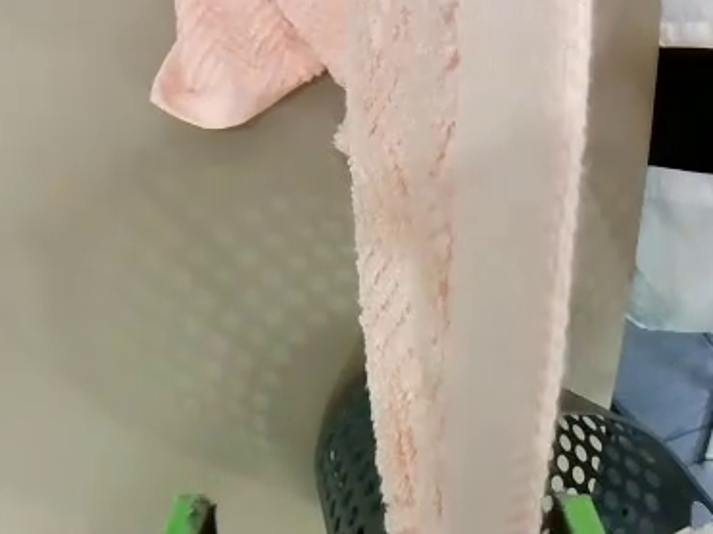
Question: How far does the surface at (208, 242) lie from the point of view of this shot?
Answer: 49.2 cm.

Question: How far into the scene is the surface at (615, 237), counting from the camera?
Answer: 58.1 cm.

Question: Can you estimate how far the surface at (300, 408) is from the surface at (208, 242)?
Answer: 15.3 cm.

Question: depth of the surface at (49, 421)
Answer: 49.1 cm.

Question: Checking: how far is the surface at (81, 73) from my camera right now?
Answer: 43.8 cm.

